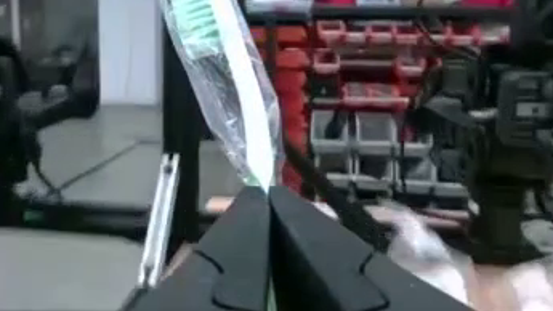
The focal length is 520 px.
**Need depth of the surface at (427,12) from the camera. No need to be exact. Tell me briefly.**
Somewhere near 2.1 m.

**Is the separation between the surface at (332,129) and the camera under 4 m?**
Yep

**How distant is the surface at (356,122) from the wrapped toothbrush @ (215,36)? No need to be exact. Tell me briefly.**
Just about 2.2 m.

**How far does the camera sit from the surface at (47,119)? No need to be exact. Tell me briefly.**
About 0.7 m.

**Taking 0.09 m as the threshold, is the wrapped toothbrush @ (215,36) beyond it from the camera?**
Yep

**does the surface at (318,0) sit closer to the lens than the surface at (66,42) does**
Yep

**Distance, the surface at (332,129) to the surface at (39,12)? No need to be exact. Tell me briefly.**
3.6 m or so.

